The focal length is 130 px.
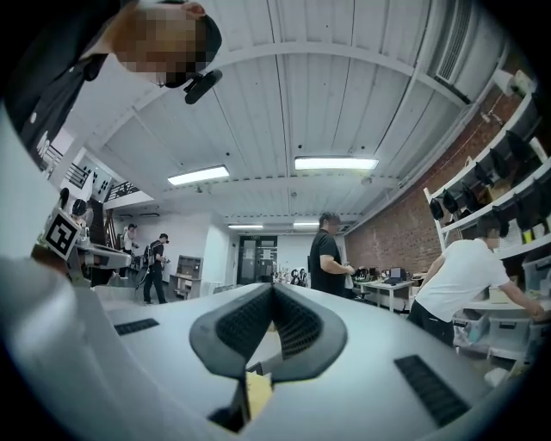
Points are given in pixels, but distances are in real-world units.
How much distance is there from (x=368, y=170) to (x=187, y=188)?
4.41 m

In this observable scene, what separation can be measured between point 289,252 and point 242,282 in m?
2.54

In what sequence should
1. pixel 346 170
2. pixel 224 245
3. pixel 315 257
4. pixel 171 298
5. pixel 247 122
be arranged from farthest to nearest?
pixel 224 245 > pixel 171 298 > pixel 346 170 > pixel 247 122 > pixel 315 257

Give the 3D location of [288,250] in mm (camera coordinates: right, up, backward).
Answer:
(670, -1381, -5619)

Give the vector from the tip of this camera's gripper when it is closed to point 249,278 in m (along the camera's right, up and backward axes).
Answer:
(-1.098, -2.654, -5.431)

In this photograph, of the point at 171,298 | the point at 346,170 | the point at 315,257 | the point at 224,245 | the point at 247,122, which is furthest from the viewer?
the point at 224,245

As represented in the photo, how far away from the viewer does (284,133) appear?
5.716 ft

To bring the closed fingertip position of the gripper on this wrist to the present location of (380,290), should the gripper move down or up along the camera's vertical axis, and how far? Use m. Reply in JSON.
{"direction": "down", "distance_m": 1.971}

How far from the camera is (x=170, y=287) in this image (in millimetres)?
3166

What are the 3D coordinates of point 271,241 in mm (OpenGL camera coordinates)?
(-92, -1031, -5850)

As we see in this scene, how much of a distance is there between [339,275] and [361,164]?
5.343 ft

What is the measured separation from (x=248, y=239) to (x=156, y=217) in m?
4.20

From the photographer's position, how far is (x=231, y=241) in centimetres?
552.6

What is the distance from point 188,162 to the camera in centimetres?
221.7

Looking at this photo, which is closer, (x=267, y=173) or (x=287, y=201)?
(x=267, y=173)

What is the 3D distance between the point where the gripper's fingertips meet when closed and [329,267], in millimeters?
1140

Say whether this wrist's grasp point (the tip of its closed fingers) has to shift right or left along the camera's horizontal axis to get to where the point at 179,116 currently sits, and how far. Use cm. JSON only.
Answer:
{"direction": "left", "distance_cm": 134.3}

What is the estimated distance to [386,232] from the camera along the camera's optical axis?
116.71 inches

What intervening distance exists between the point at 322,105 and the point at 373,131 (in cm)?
93.4

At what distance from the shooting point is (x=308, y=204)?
154.53 inches

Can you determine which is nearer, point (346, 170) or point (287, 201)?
point (346, 170)

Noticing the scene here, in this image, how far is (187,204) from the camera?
397.2cm

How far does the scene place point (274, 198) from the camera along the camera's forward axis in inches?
142.23

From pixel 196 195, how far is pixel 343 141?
12.468ft

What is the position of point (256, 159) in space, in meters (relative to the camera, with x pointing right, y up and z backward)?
(-0.321, 1.088, -2.254)

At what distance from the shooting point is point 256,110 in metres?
1.40

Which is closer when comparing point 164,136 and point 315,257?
point 315,257
